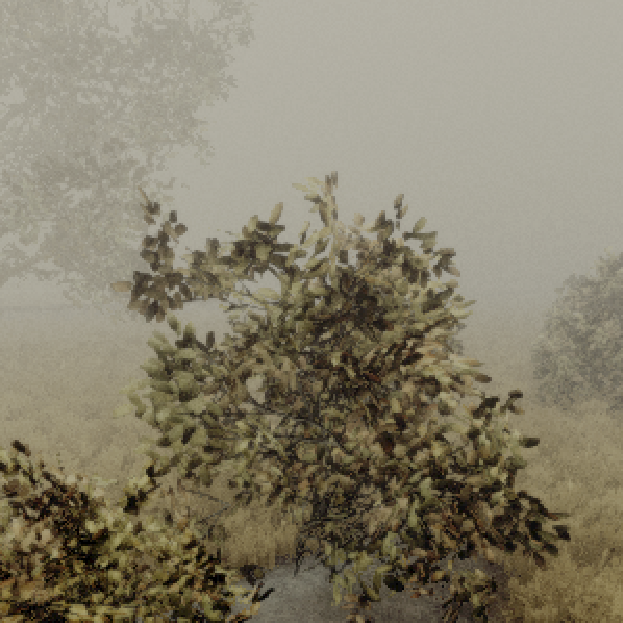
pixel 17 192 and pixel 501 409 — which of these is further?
pixel 17 192

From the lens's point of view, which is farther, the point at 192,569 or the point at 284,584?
the point at 284,584

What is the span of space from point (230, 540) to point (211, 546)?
255 mm

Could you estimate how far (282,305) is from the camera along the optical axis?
546 cm

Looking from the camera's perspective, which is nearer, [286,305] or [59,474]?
[59,474]

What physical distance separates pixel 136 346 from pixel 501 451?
723 inches

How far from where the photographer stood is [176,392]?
513 cm

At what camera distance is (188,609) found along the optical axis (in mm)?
2686

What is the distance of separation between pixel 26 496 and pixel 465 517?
361cm

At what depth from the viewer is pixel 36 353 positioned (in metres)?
19.0

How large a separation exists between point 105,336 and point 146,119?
848cm

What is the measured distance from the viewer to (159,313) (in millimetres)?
5886

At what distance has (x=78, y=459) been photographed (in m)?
9.22

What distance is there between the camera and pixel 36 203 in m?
17.0

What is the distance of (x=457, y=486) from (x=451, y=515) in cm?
32

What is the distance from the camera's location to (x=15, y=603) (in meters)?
2.36

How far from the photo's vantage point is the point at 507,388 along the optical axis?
15.1m

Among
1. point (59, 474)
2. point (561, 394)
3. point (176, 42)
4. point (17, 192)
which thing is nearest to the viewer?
point (59, 474)

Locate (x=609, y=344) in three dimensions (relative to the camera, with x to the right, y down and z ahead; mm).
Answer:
(6359, 860, 14746)

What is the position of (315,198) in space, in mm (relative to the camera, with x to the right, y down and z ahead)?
(21, -917, 6205)

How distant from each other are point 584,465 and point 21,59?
18.2 metres

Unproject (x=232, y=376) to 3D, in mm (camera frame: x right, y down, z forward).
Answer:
(-602, 519, 4998)

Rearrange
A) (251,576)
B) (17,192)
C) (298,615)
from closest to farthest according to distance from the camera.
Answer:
(298,615) < (251,576) < (17,192)
